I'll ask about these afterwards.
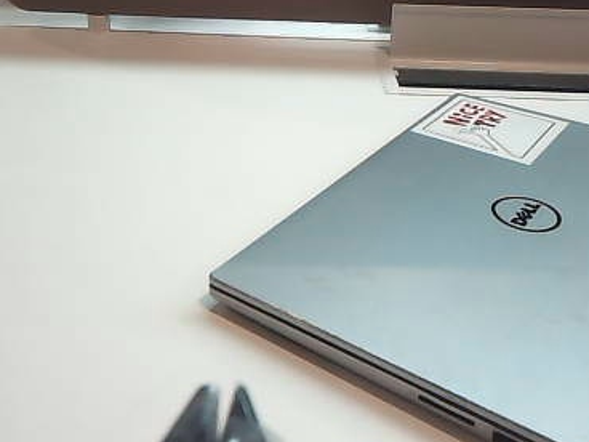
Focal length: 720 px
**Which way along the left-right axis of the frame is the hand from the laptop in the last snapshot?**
Left.

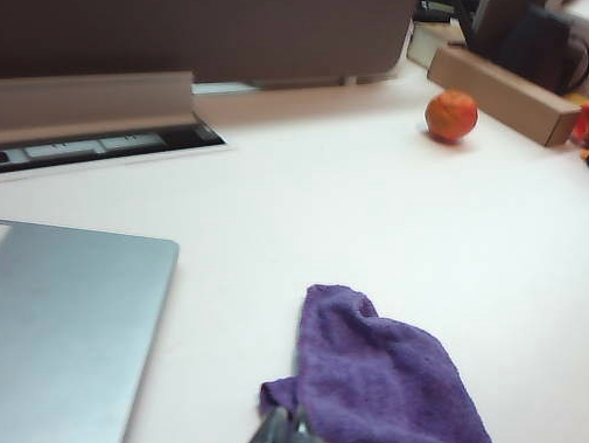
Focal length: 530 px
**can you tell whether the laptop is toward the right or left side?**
Left.

